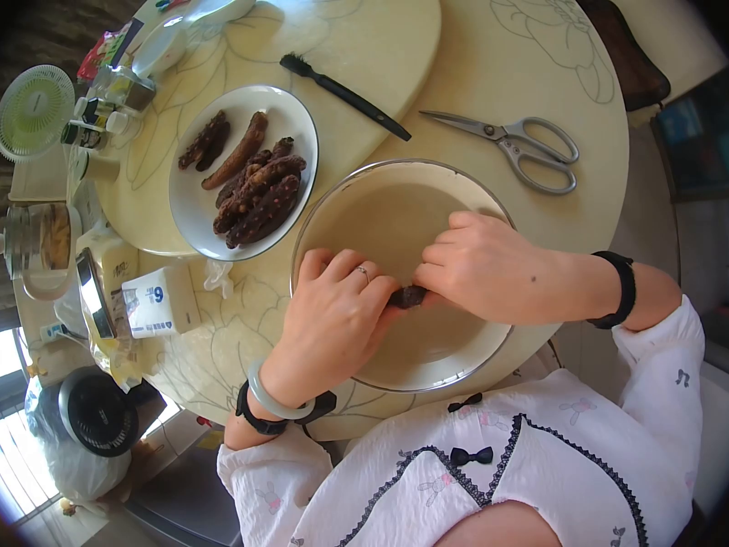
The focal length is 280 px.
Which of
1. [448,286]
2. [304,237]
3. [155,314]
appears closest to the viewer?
[448,286]

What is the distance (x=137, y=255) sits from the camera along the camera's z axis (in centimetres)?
35.9

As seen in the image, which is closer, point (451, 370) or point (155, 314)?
point (451, 370)

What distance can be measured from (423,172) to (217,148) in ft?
0.752

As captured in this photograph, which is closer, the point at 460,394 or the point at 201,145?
the point at 201,145

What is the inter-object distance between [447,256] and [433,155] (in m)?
0.148

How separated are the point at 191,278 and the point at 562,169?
1.696 feet

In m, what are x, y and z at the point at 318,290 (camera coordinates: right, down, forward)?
(-0.037, 0.014, 0.223)

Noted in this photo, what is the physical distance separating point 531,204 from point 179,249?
0.448 meters

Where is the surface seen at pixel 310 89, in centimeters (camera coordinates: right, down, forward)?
(-5.8, -20.3, 25.7)

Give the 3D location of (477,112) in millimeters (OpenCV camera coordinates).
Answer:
(135, -189, 271)

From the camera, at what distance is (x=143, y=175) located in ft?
0.994

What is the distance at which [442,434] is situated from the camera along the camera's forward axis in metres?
0.238

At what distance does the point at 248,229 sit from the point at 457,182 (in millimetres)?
190

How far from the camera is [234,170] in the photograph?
0.253m

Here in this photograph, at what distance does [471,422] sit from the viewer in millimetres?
237

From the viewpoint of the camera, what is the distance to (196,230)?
0.855ft

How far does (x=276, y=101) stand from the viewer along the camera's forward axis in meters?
0.244

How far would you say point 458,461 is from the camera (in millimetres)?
203

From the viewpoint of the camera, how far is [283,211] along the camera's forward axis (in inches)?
9.92

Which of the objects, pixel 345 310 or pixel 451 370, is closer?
pixel 345 310

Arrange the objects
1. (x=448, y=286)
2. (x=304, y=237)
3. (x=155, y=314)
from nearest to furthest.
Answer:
(x=448, y=286) < (x=304, y=237) < (x=155, y=314)

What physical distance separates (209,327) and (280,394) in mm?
210
